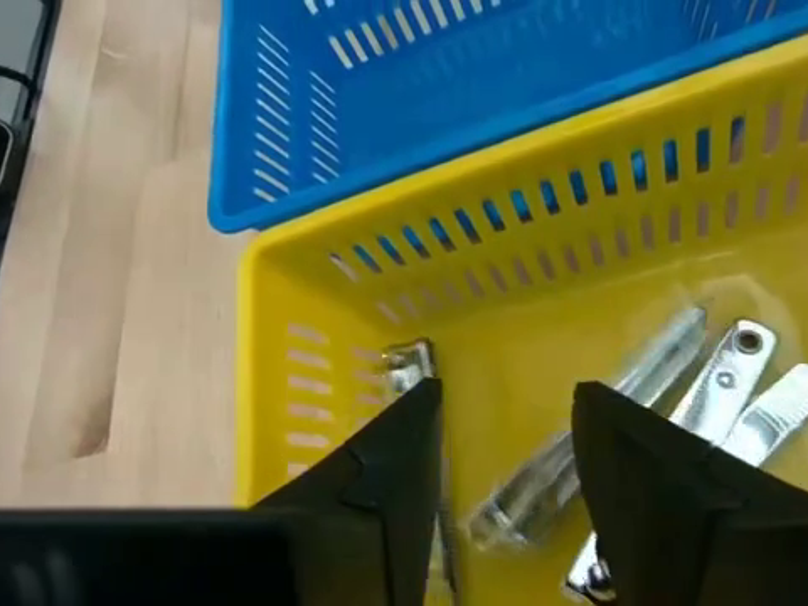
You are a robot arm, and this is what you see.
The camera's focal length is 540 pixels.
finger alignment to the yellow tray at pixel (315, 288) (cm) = left by 4.7 / up by 0.9
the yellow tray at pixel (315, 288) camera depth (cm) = 14.6
